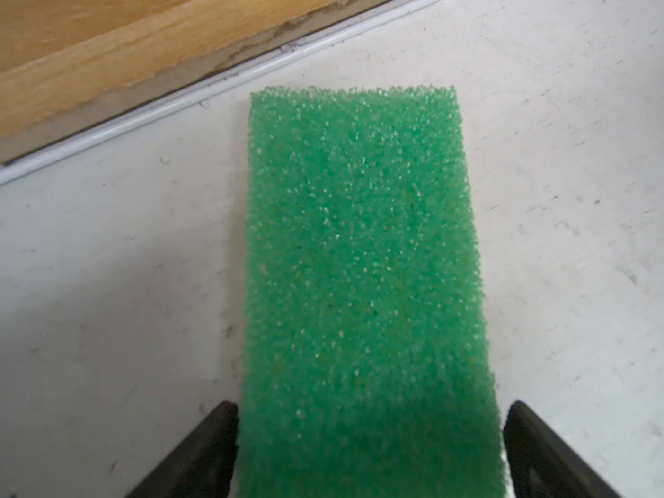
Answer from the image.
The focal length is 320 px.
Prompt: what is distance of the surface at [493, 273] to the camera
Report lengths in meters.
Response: 0.106 m from the camera.

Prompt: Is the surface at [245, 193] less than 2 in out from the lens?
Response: No.

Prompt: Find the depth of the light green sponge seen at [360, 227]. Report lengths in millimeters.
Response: 96 mm.

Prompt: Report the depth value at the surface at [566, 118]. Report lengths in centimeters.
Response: I'd estimate 11.5 cm.

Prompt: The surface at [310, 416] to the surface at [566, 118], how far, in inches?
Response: My estimate is 5.4 in.

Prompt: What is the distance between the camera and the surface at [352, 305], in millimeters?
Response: It's roughly 92 mm from the lens.

